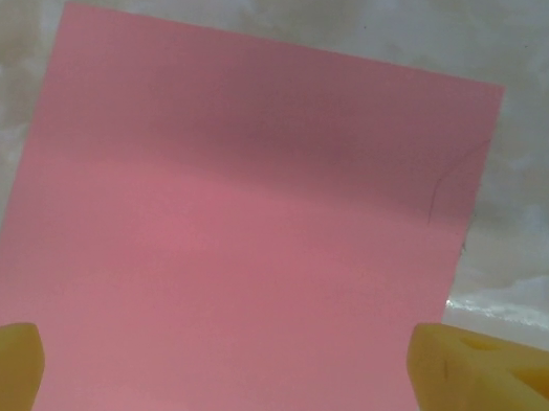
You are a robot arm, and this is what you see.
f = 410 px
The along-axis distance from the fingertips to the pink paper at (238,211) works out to 7.6 cm.
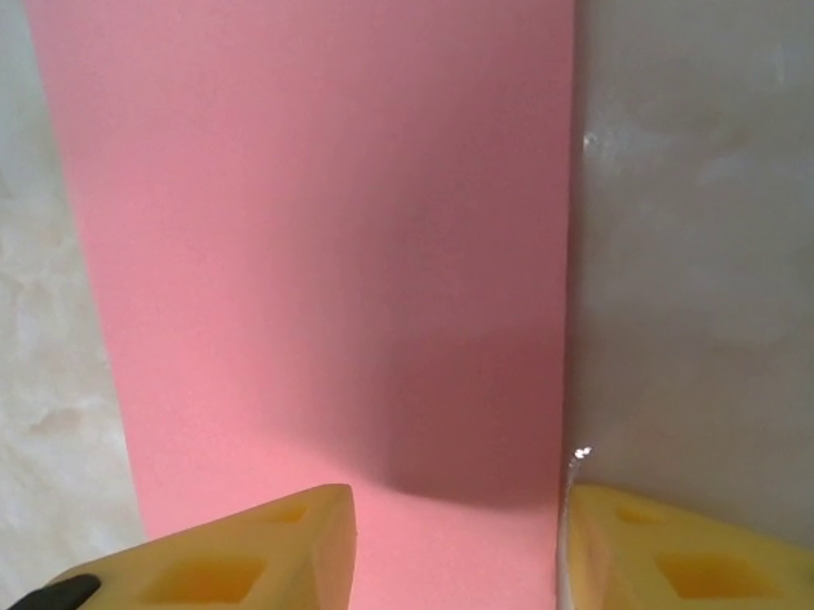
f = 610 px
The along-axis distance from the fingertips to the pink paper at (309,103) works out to 2.1 cm.
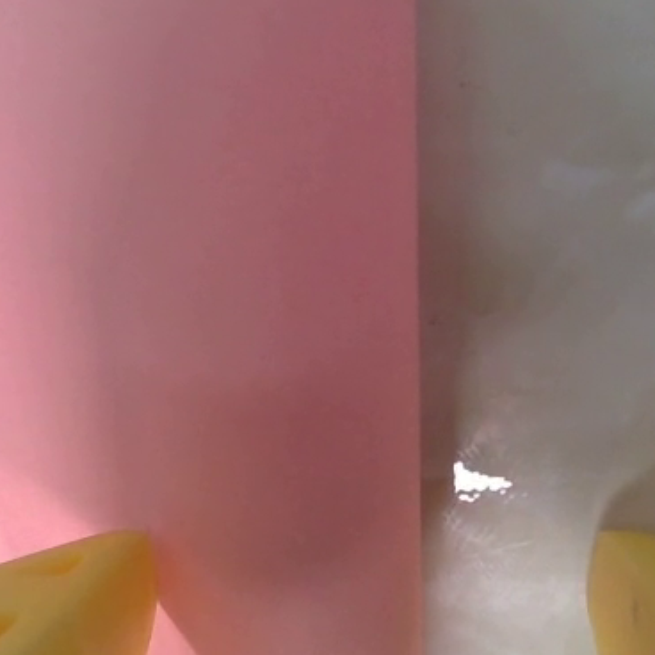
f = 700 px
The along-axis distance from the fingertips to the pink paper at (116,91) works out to 2.5 cm.
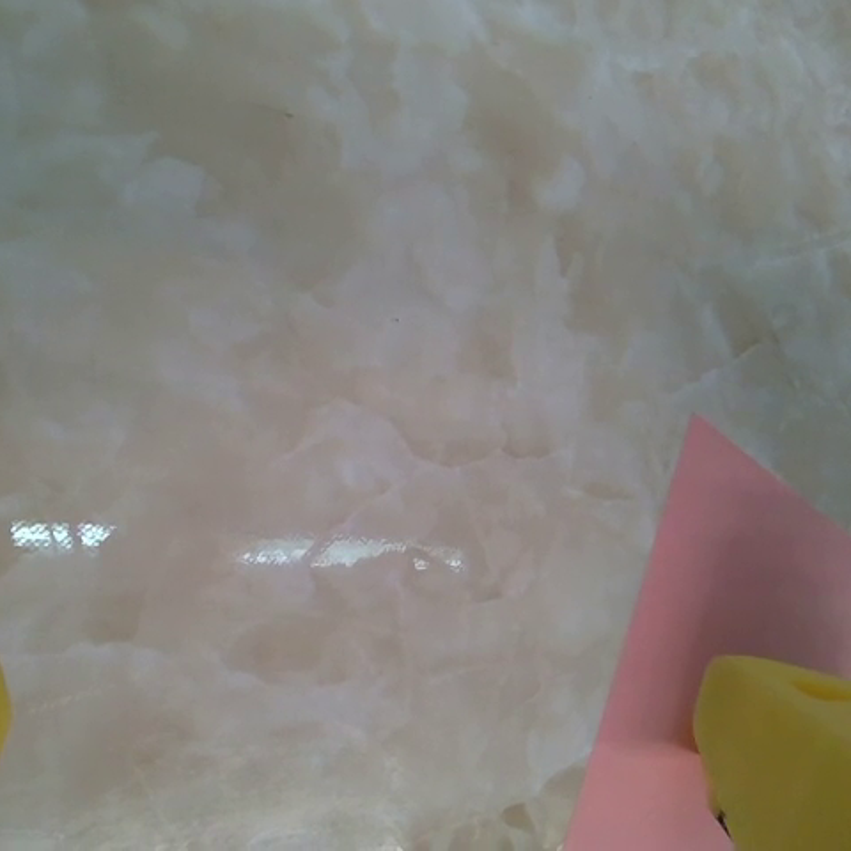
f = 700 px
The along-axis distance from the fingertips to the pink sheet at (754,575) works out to 15.5 cm.
